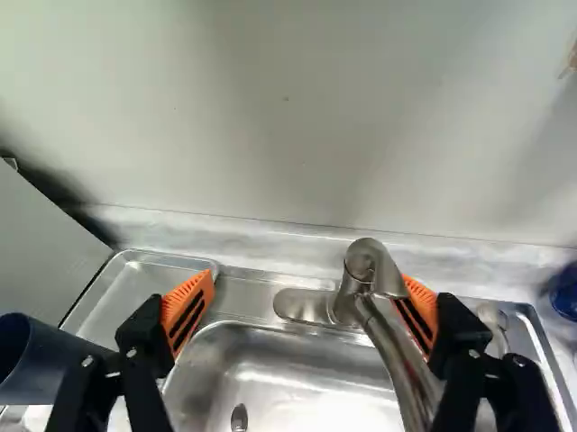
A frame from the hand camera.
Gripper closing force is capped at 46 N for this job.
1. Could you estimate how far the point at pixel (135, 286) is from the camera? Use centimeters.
43.2
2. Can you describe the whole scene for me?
Two orange-tipped black gripper fingers reach over a stainless steel sink with a curved metal faucet. A dark cup-like object sits at the left and something blue peeks in at the right edge. Behind it all is a pale, mostly bare wall.
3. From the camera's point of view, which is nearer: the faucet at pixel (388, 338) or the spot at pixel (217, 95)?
faucet at pixel (388, 338)
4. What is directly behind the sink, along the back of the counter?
A plain pale wall
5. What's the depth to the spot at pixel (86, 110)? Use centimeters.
27.0
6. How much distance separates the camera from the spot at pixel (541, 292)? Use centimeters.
35.3
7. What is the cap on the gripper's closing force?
The closing force is capped at 46 N.
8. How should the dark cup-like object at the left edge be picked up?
Gently, by its sides
